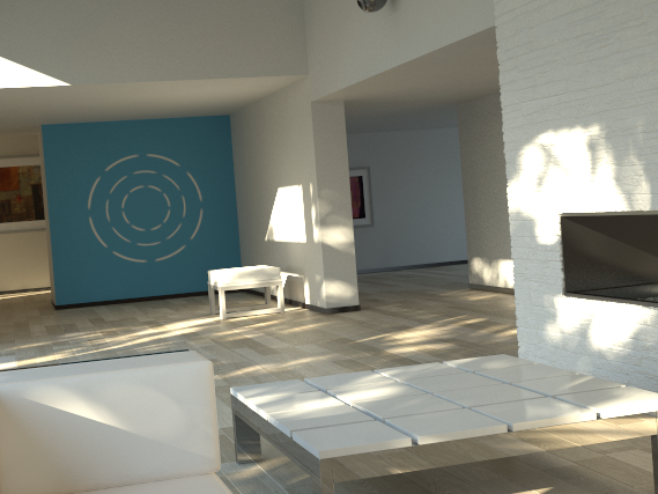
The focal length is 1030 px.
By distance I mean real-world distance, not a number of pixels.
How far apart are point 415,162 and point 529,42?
9.35 metres

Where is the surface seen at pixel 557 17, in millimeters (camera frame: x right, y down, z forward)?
(1090, -1093, 4932)

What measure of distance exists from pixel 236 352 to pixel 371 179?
731 centimetres

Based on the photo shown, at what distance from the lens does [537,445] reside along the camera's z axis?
319cm

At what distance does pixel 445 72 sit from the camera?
794 cm

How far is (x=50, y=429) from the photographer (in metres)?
2.42

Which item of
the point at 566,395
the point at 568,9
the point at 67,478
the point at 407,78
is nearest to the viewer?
the point at 67,478

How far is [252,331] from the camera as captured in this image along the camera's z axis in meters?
8.54

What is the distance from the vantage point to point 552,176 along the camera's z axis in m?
5.10

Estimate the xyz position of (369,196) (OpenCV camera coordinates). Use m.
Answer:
(0.56, -0.71, 14.35)

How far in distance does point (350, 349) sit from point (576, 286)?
2.29 meters

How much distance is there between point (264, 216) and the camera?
11386 millimetres

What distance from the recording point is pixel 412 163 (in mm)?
14531

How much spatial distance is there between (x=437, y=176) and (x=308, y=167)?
5.34 metres

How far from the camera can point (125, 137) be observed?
12.2 meters

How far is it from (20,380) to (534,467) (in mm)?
2067

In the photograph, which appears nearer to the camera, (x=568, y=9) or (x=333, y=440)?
(x=333, y=440)

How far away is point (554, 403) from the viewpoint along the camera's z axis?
342 cm

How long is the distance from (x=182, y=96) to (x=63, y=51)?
1.76 m

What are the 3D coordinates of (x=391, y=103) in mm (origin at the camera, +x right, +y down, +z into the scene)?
(616, -1422, 10180)

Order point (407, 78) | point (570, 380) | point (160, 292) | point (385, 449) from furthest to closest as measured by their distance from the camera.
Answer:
point (160, 292) → point (407, 78) → point (570, 380) → point (385, 449)

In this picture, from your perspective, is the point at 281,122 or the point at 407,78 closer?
the point at 407,78

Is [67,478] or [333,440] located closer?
[67,478]
